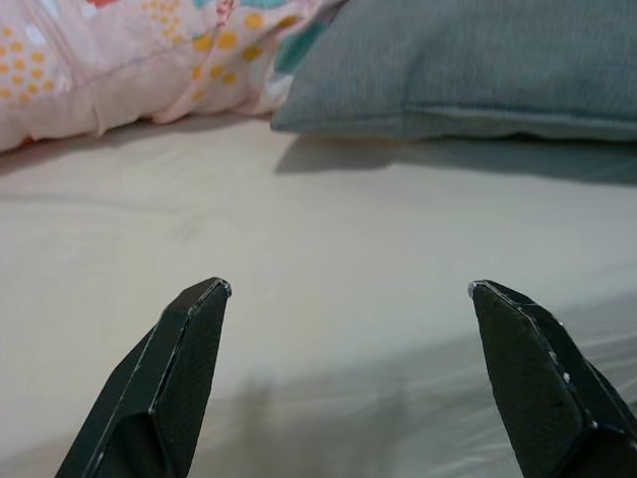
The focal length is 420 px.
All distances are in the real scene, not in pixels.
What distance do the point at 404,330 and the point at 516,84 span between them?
0.16 m

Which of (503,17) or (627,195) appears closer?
(503,17)

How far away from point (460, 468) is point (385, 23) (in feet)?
1.15

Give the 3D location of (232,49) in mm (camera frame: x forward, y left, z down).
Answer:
(304, 64, -139)

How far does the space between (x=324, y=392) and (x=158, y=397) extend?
194 mm

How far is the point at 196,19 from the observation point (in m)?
0.31

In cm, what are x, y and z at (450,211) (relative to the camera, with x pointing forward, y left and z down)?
(28.6, -9.1, -1.9)

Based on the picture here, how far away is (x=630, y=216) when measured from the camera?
268mm

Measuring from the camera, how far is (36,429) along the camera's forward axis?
23.6 centimetres

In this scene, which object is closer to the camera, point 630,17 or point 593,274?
point 630,17

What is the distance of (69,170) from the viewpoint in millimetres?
358

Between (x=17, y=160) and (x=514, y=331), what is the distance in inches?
17.02

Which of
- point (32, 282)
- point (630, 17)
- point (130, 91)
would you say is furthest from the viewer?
point (130, 91)

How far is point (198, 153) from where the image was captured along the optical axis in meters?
0.36

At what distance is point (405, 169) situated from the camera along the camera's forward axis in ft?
1.02

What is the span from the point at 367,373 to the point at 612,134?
0.648 ft

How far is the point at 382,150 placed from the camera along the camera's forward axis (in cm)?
32.5

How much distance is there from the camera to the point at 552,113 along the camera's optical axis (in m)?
0.23

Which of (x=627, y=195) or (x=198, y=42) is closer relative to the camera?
(x=627, y=195)

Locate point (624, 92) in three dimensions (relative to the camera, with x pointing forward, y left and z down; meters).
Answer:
(0.222, -0.165, -0.079)

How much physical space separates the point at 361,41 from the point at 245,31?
8.8cm

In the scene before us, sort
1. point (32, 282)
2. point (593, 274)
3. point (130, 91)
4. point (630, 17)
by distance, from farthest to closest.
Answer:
point (130, 91), point (32, 282), point (593, 274), point (630, 17)

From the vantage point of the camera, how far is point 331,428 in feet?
0.87
